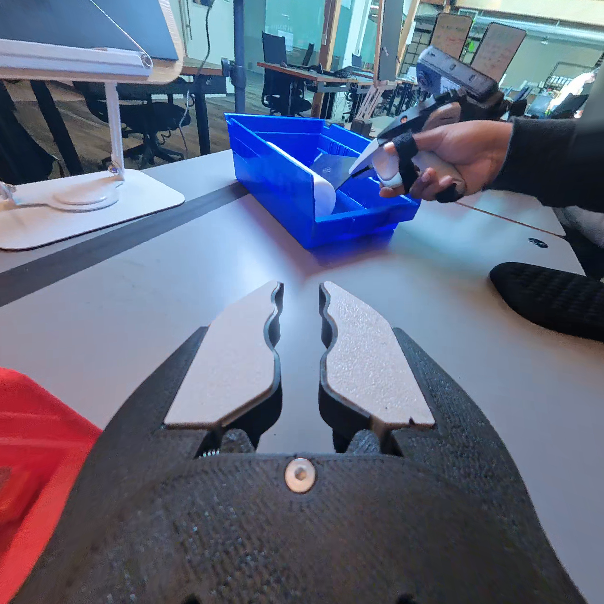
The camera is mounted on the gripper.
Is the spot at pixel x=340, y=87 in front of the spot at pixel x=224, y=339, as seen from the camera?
Nope.
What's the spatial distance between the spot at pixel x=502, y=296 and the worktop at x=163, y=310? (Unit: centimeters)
41.6
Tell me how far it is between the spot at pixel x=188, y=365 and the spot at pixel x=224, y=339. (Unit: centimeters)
1.4
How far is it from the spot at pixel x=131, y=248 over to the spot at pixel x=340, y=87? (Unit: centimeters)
384.9
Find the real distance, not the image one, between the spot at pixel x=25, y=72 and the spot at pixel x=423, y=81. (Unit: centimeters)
44.6
